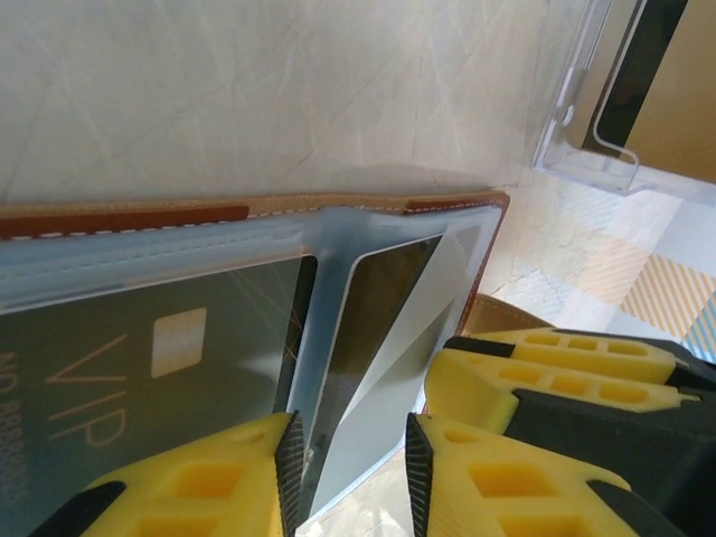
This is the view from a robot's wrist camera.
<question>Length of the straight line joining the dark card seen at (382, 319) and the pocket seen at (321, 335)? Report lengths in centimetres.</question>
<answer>1.9 centimetres</answer>
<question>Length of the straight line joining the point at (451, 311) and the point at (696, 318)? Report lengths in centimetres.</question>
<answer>59.0 centimetres</answer>
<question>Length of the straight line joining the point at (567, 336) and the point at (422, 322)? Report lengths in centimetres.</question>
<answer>5.3 centimetres</answer>
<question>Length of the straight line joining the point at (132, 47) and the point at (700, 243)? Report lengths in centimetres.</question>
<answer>69.1 centimetres</answer>
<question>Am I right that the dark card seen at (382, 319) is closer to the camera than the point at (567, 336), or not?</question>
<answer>yes</answer>
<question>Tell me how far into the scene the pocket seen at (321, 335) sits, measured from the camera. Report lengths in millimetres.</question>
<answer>96 millimetres</answer>
